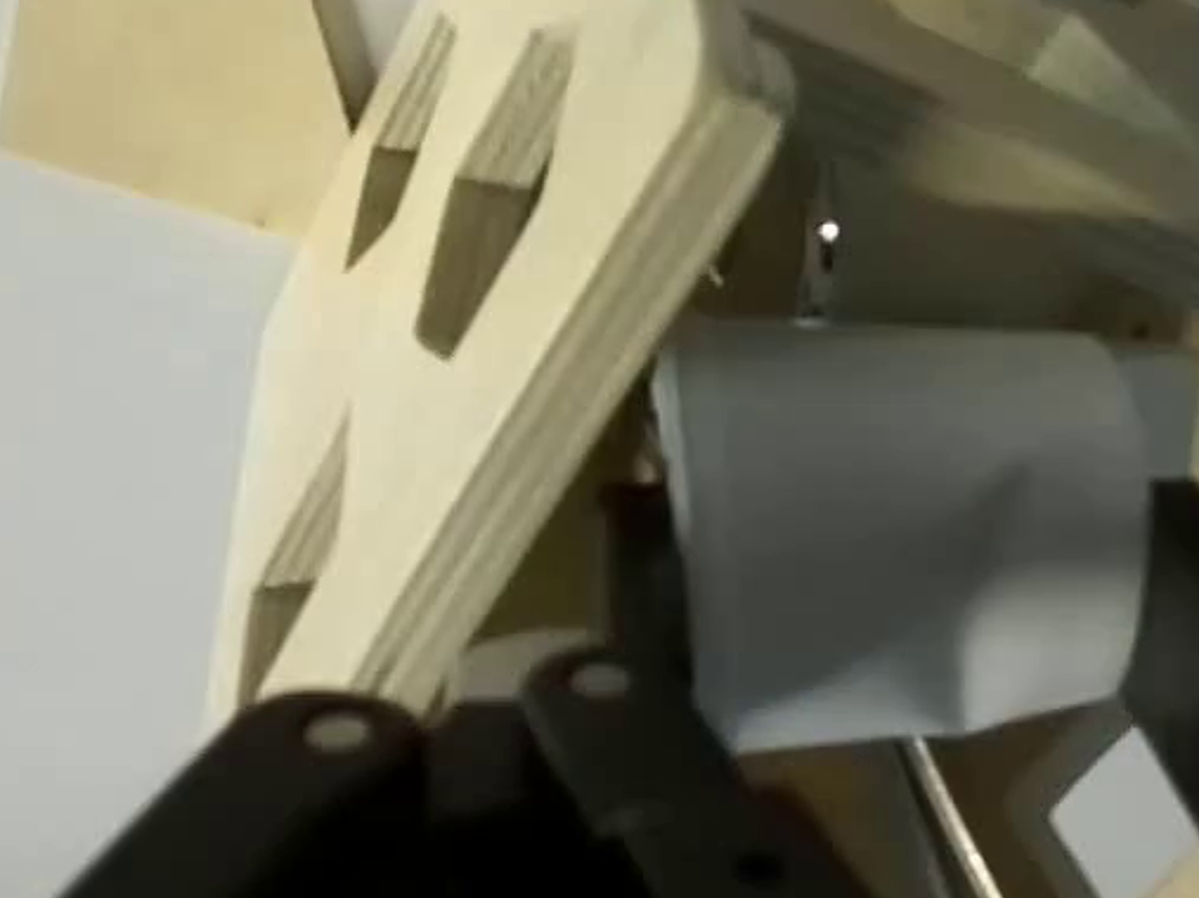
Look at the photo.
Could you tell me the width of the short white roll, in centimetres? Just the number. 4.2
Depth reading at the short white roll, in centimetres? Just the number. 15.7
